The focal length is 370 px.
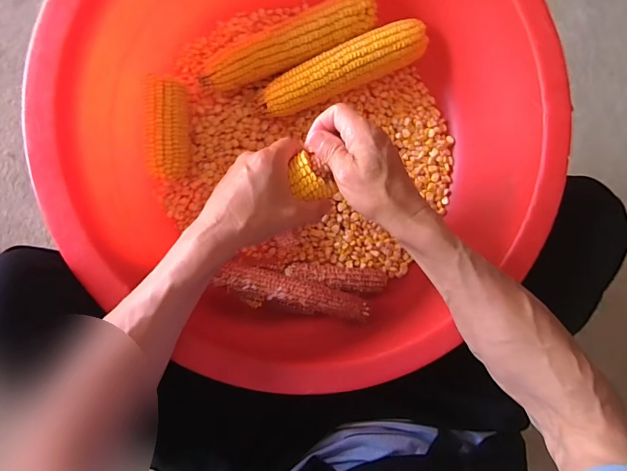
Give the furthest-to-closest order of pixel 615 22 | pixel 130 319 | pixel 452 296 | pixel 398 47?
pixel 615 22
pixel 398 47
pixel 452 296
pixel 130 319

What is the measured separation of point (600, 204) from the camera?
1.501 feet

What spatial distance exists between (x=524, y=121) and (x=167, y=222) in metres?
0.43

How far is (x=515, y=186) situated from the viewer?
40.6 cm

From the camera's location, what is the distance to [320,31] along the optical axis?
432mm

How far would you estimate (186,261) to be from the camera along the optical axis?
307mm

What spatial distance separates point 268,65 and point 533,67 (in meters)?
0.29

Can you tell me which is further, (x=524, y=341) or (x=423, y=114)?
(x=423, y=114)

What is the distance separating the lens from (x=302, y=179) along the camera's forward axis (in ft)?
1.16

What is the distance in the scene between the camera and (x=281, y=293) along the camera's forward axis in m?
0.42

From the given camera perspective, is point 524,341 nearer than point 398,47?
Yes

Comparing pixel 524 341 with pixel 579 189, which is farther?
pixel 579 189

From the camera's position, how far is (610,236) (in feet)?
1.46

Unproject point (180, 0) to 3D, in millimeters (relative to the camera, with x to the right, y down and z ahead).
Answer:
(-154, -272, 426)

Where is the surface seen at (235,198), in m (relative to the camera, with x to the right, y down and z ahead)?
(-0.069, -0.032, 0.325)

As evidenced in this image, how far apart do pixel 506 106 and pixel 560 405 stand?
0.31 meters

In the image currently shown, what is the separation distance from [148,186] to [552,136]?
45.9 cm

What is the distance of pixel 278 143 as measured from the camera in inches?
13.87

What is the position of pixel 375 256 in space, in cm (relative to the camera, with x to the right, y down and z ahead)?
(8.3, 2.9, 49.2)

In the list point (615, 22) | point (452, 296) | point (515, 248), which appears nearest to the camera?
point (452, 296)

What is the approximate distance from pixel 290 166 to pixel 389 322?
0.21 meters

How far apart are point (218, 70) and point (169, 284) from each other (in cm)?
26.4

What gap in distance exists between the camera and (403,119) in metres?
0.49
